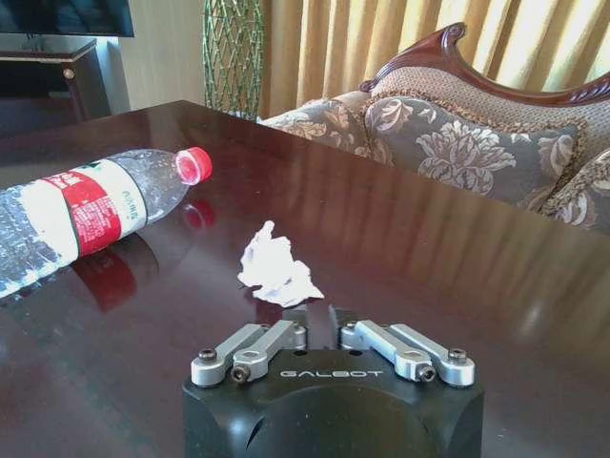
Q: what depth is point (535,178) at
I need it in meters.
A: 1.155 meters
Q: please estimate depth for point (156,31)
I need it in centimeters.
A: 232.5 centimeters
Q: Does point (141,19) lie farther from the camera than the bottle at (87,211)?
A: yes
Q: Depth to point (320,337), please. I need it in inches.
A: 9.3 inches
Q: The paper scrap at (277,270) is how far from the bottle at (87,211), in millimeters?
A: 137 millimeters
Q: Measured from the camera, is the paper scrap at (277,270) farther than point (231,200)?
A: no
